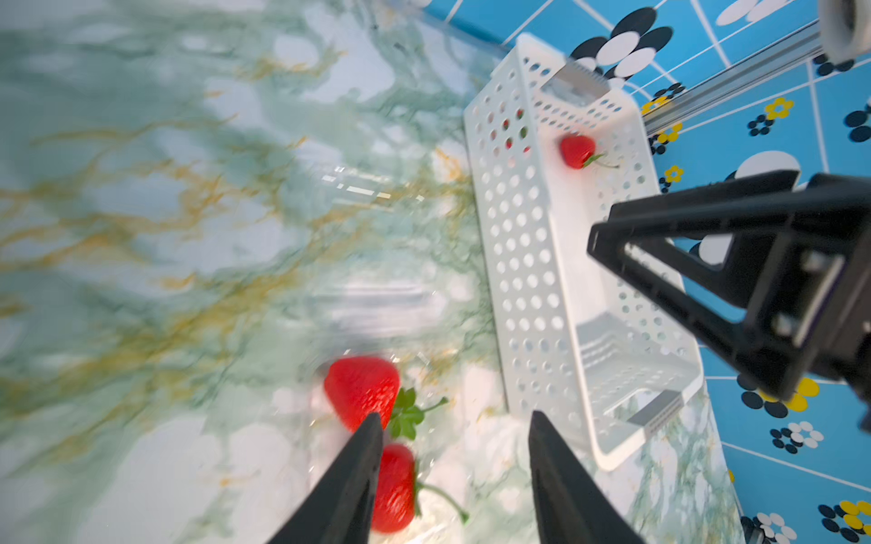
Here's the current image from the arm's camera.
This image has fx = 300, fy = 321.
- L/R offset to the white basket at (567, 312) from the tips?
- Right 7.7 centimetres
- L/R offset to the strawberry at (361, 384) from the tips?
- Left 5.1 centimetres
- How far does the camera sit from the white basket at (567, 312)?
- 20.0 centimetres
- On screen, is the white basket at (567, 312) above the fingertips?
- Yes
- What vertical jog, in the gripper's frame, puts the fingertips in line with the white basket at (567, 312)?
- Down 3.3 centimetres
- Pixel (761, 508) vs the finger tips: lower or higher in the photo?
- Lower
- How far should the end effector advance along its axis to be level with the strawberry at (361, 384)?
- 6.3 centimetres
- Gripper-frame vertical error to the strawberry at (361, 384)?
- Down 5.2 centimetres
